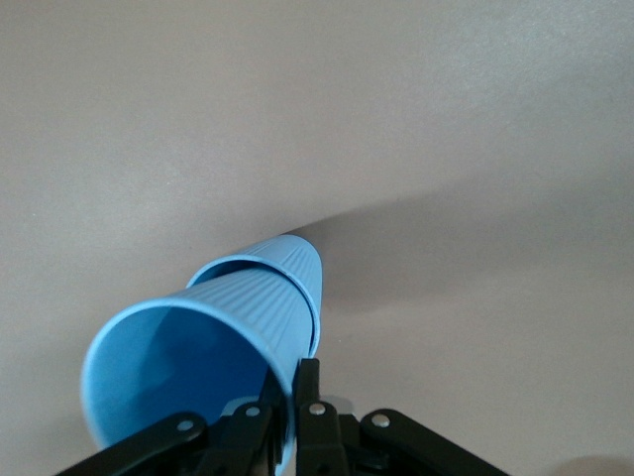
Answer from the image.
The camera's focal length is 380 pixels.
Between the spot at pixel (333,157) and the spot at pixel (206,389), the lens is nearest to the spot at pixel (206,389).
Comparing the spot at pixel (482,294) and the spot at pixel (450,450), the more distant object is the spot at pixel (482,294).
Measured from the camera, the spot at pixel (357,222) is 302 millimeters away.
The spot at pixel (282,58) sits 279 millimeters from the camera.
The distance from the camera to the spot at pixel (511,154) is 273 millimeters.
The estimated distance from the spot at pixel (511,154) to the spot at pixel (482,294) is 108 millimeters.
